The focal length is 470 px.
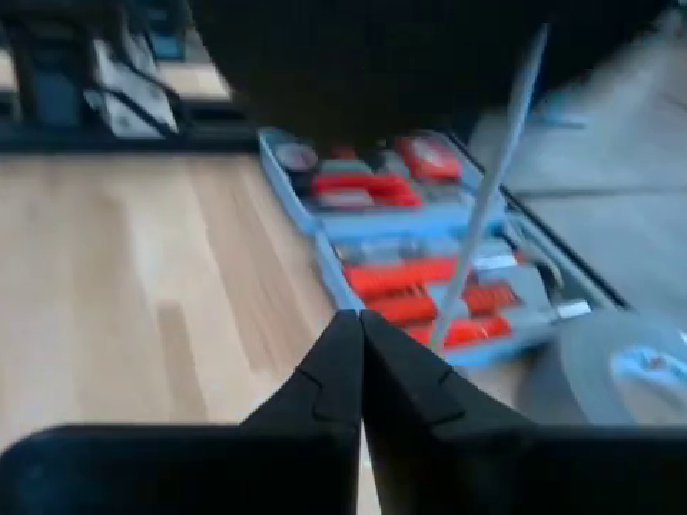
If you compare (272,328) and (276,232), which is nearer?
(272,328)

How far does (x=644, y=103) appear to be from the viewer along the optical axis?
4025 millimetres

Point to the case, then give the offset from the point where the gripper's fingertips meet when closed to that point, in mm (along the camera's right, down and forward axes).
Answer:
[432,243], offset (64, -28, 251)

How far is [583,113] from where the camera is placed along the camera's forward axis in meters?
3.479

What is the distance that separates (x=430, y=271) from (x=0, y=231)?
0.286 meters

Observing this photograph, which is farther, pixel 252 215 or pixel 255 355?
pixel 252 215

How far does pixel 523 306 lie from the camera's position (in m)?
0.333

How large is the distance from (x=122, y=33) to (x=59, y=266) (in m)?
0.167

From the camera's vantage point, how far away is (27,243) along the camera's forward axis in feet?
0.918

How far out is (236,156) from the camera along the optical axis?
41.3cm

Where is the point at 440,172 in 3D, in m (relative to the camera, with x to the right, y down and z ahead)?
(0.089, -0.080, 0.437)

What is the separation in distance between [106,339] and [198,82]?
0.359 m

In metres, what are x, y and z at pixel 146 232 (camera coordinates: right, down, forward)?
(-0.138, -0.018, 0.315)

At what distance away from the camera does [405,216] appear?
365 millimetres

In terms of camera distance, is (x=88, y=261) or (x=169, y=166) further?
(x=169, y=166)

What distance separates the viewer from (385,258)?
33.3 centimetres

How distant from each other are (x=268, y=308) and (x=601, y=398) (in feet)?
0.629

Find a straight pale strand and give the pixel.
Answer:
[490, 188]

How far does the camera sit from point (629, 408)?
244 mm
